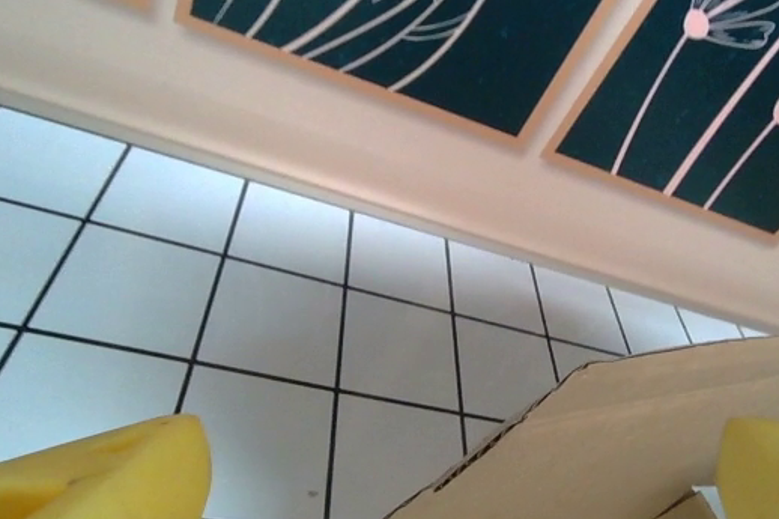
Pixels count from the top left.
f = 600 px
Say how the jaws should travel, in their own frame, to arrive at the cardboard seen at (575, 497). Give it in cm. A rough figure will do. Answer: right 6 cm, down 19 cm, forward 14 cm
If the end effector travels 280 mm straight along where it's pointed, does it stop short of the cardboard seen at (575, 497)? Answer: no
